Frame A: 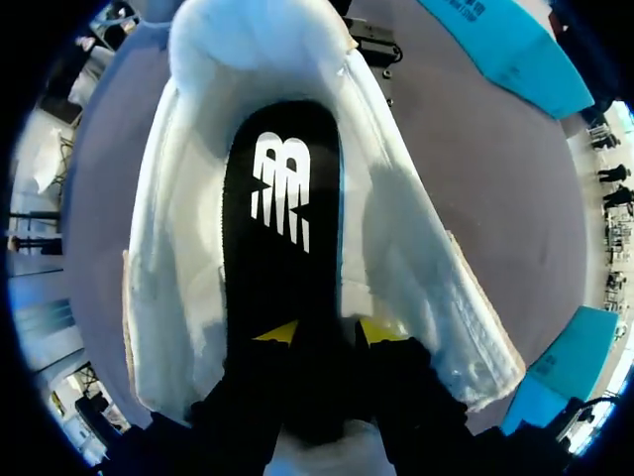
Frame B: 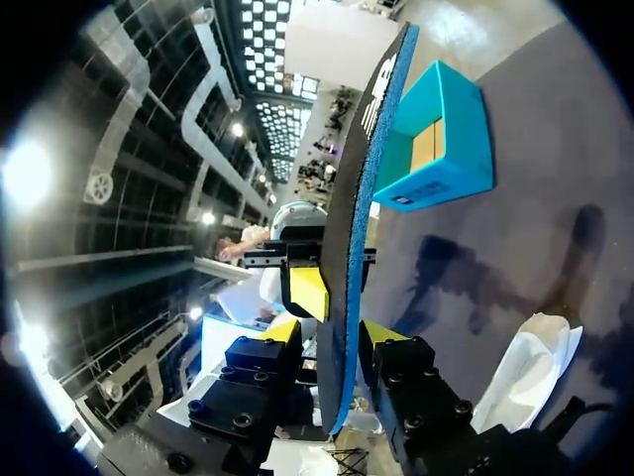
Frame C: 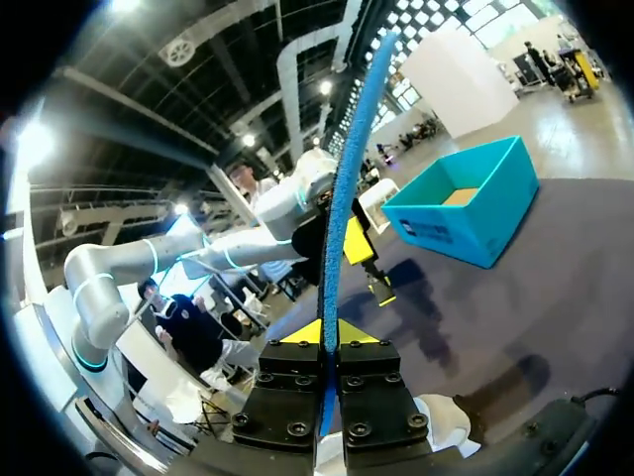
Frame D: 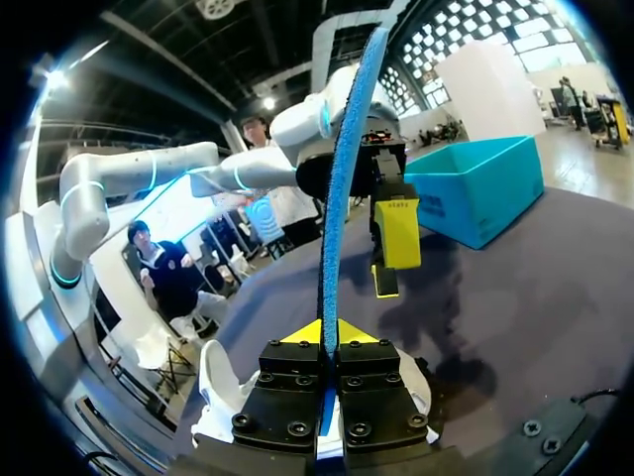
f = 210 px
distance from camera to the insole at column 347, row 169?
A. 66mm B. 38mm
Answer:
A.
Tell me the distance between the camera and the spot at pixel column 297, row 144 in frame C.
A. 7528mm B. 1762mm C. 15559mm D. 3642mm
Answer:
A.
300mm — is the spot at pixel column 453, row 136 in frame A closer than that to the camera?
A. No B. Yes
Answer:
B.
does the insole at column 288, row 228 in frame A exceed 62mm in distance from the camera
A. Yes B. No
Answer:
A.
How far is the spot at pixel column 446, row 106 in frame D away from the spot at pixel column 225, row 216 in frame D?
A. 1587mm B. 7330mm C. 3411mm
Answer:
B.
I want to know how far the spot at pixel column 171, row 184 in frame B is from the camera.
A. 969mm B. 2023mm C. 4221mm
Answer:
C.
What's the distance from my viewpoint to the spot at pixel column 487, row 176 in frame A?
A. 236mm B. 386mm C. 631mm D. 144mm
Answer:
D.
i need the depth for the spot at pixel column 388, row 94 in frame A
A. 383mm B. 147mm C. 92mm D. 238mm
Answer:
C.
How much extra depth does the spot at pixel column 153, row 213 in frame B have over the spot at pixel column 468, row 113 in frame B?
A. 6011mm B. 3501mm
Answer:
B.
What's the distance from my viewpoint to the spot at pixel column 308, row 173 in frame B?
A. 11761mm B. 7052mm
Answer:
B.
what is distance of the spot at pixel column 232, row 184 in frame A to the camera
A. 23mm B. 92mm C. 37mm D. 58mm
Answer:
B.
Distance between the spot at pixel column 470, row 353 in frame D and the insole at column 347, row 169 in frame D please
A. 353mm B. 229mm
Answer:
B.
